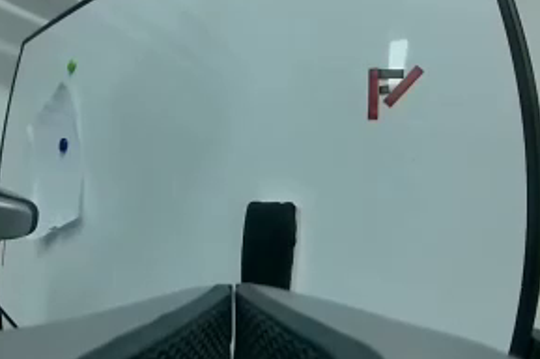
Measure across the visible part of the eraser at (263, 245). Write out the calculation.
Actual span: about 6.1 cm
Opposite edges: (241, 245), (294, 245)
Span in pixels = 294 - 241 = 53 px
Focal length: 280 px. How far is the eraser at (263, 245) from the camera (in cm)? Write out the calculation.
Depth = focal length * actual span / span in pixels = 280 * 6.1 / 53 = 32.2 cm
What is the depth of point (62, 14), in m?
0.70
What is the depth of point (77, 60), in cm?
59.1
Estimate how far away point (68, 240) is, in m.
0.50
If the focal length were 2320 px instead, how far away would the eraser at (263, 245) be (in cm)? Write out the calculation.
Depth = focal length * actual span / span in pixels = 2320 * 6.1 / 53 = 267.0 cm
